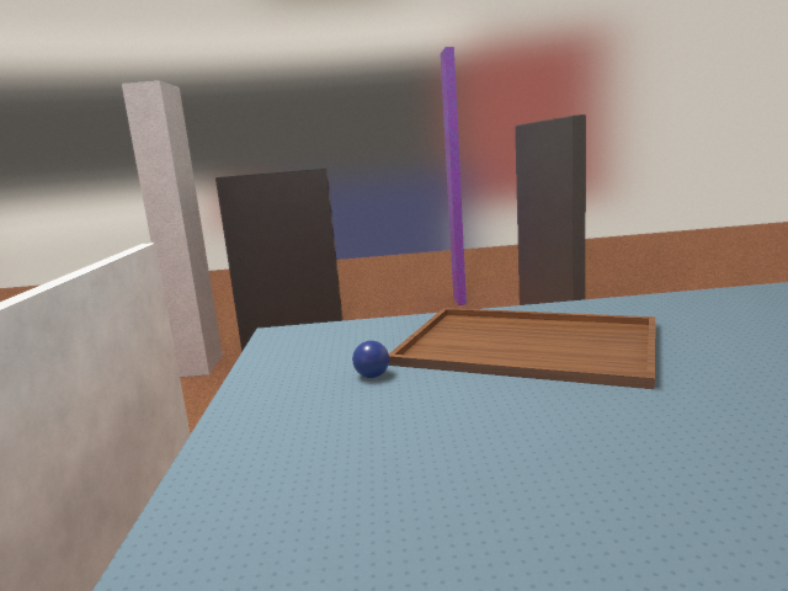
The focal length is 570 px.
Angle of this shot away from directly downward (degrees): 76°
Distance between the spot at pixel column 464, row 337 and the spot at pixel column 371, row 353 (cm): 17.1 centimetres
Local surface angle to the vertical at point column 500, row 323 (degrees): 89°
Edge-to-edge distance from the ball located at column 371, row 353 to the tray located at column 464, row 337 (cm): 1.6 centimetres
